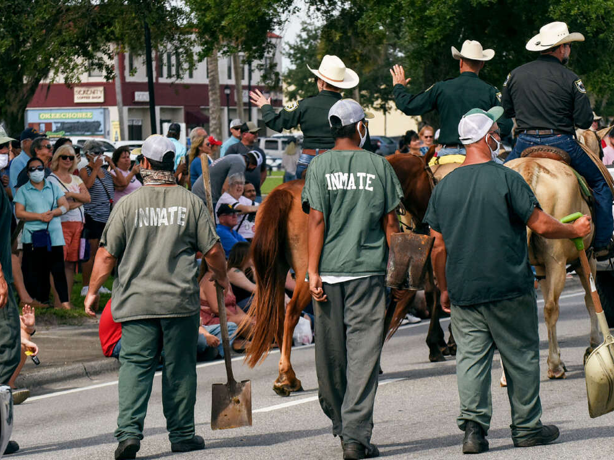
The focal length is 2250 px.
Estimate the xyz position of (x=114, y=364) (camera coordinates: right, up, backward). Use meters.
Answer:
(-2.02, -1.42, -23.67)

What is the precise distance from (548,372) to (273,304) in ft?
7.95

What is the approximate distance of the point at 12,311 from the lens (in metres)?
14.9

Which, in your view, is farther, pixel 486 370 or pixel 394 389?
pixel 394 389

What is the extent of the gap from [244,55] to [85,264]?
19.9 metres

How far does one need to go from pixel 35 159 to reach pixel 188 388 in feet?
44.2

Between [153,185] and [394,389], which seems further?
[394,389]

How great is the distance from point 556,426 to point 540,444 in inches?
35.7

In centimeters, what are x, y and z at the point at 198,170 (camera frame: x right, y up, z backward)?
(-160, 87, -3330)

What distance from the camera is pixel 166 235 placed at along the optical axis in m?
14.2

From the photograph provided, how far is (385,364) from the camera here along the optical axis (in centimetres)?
2190

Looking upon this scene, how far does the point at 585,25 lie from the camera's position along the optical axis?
4670cm

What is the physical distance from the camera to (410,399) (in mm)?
17819

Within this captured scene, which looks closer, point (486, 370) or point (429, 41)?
point (486, 370)

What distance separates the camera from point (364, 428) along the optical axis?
44.1 feet

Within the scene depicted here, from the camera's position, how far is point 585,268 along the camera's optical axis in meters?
14.8

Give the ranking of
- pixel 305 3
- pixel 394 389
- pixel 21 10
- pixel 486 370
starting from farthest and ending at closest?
pixel 305 3 → pixel 21 10 → pixel 394 389 → pixel 486 370

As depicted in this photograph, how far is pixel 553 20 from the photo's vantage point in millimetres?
46040

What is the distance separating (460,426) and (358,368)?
710mm

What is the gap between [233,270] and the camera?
1002 inches

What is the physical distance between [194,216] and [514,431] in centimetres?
247

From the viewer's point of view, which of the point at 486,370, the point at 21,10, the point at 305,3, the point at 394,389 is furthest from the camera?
the point at 305,3

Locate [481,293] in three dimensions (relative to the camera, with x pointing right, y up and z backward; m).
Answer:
(1.04, -0.38, -13.46)
